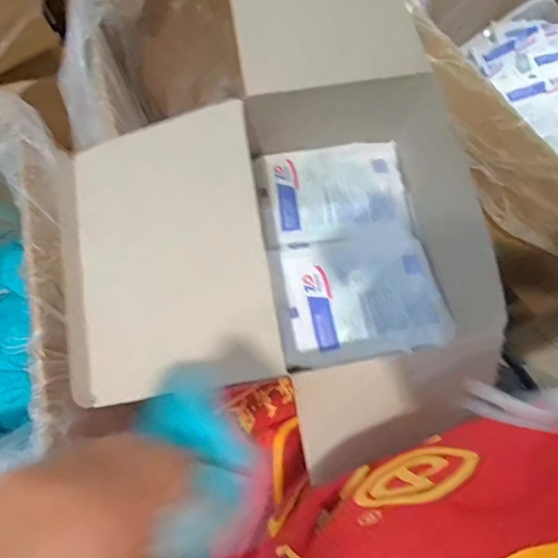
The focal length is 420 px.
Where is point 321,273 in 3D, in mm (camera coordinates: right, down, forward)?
(48, -6, 465)

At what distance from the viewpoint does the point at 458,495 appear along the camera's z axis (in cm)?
21.8

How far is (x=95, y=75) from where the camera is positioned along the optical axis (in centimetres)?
70.8

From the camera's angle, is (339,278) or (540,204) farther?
(540,204)

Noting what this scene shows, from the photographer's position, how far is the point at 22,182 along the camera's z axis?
61.1 centimetres

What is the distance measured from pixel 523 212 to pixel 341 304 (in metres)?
0.39

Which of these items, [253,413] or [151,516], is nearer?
[151,516]

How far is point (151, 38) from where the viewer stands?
2.957 ft

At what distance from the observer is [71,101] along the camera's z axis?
70.9 cm

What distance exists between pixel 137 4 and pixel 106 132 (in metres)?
0.28

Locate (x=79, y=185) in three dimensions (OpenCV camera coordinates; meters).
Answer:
(-0.197, -0.093, 0.418)

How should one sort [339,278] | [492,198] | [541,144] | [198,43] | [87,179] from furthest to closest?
[198,43] → [492,198] → [541,144] → [339,278] → [87,179]

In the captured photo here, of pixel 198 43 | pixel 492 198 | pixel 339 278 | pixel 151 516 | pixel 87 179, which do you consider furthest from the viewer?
pixel 198 43

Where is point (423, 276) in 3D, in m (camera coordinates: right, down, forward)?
(0.168, -0.003, 0.480)

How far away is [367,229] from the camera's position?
497 millimetres

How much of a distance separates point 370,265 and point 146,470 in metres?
0.36

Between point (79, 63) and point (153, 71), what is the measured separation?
0.29 meters

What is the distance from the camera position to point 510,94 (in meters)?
0.72

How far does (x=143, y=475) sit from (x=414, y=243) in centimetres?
41.4

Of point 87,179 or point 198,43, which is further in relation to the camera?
point 198,43

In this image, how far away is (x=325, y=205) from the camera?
502mm

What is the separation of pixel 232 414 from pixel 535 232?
527mm

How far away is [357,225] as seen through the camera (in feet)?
1.63
